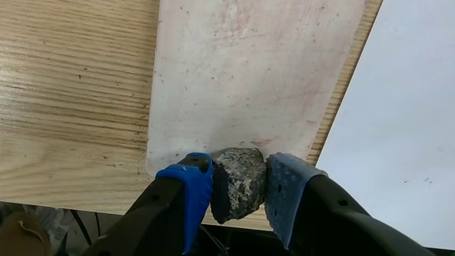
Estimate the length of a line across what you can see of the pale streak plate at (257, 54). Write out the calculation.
Real size ≈ 6.8 cm
Opposite edges: (153, 70), (343, 70)
Size in pixels = 343 - 153 = 190 px
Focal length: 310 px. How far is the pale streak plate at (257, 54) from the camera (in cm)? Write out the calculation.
Distance from the camera = focal length · real size / size in pixels = 310 · 6.8 / 190 = 11.1 cm
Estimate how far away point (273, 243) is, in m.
0.420
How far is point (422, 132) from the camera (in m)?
0.133
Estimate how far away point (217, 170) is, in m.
0.141
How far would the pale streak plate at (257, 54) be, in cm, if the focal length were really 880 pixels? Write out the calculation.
Distance from the camera = focal length · real size / size in pixels = 880 · 6.8 / 190 = 31.5 cm
